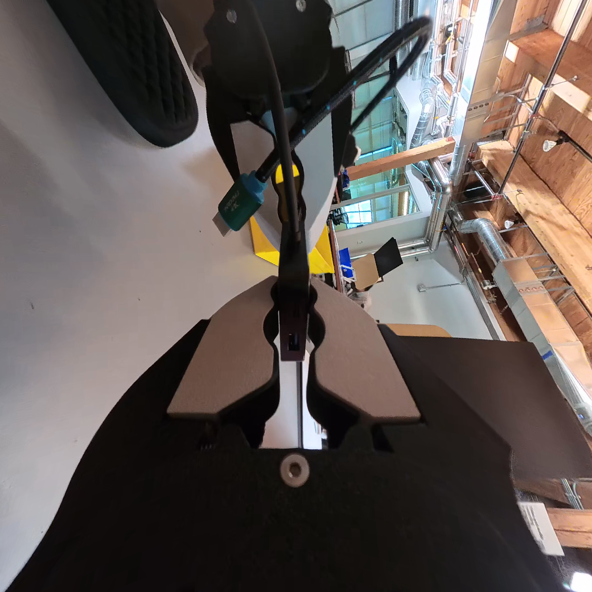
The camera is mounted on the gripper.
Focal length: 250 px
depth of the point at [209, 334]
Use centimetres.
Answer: Roughly 8.8 centimetres from the viewpoint.
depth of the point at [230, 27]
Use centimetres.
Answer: Roughly 14.2 centimetres from the viewpoint.
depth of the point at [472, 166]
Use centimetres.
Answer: Roughly 409.5 centimetres from the viewpoint.
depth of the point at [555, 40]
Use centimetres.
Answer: Roughly 271.8 centimetres from the viewpoint.
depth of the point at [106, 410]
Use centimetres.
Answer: Roughly 14.9 centimetres from the viewpoint.
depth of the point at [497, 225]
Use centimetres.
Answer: Roughly 453.6 centimetres from the viewpoint.
